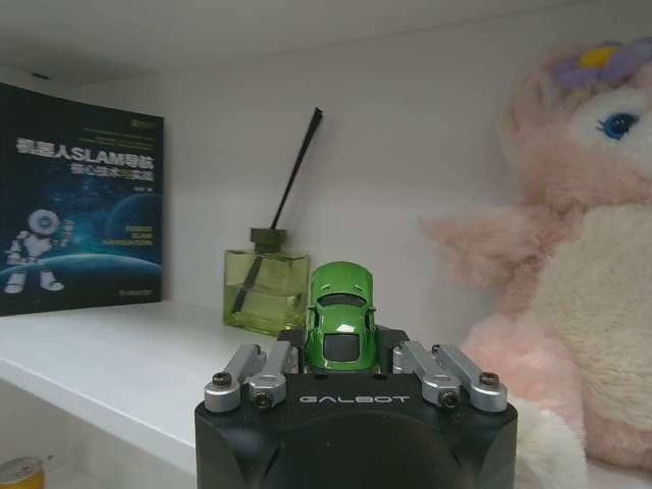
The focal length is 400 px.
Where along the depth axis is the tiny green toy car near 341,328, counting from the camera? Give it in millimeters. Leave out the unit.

212

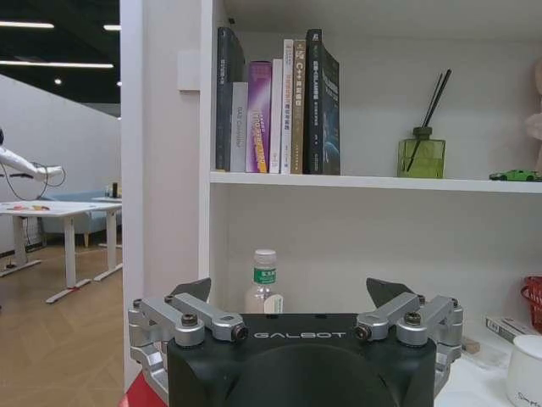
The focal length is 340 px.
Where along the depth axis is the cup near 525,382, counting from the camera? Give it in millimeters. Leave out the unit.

495

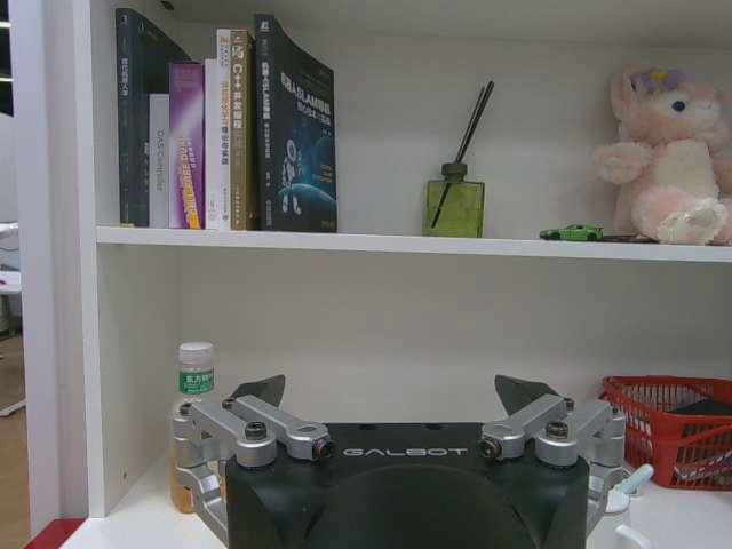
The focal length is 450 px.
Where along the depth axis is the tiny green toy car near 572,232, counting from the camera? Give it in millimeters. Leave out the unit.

621

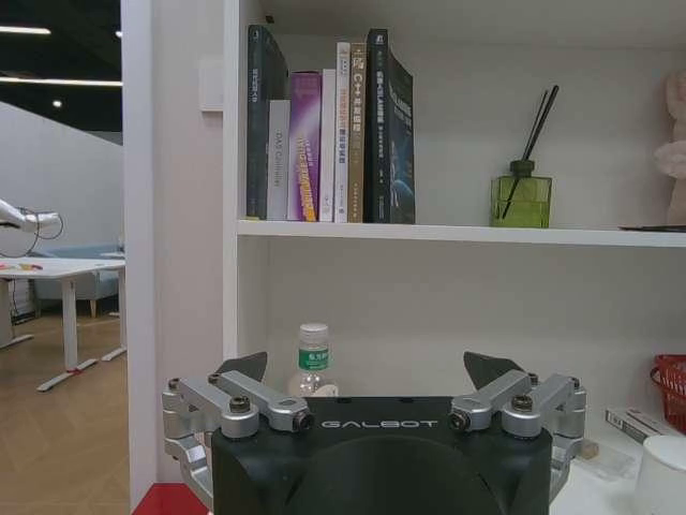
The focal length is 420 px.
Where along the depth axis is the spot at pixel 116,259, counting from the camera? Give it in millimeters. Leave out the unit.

4411

